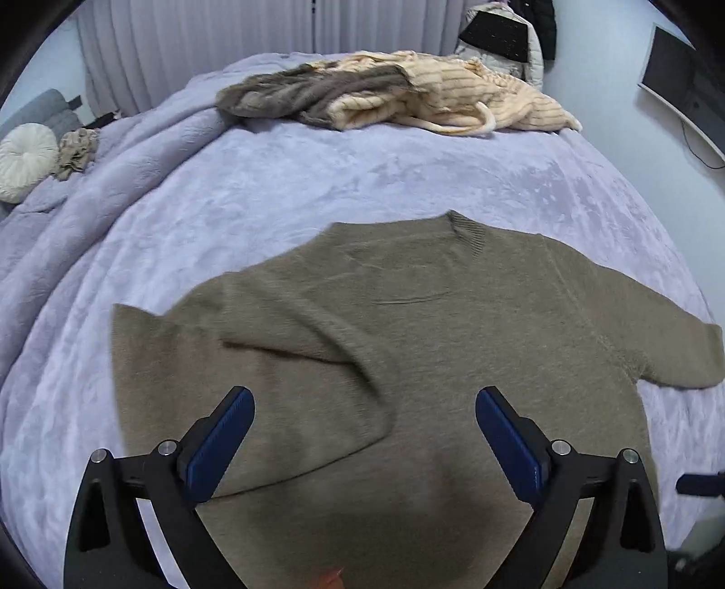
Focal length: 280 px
far object the taupe knit sweater at pixel <408, 326> vs the lavender bedspread at pixel <271, 181>	The lavender bedspread.
viewer distance to the point at <256, 433>	16.6 cm.
the point at <166, 447> depth (from camera)	6.2 cm.
Euclidean the lavender bedspread at pixel <271, 181>–the taupe knit sweater at pixel <408, 326>	24.7 cm.
camera depth of the point at <534, 226>	28.1 cm.
estimated depth of the point at <262, 292>	22.5 cm.
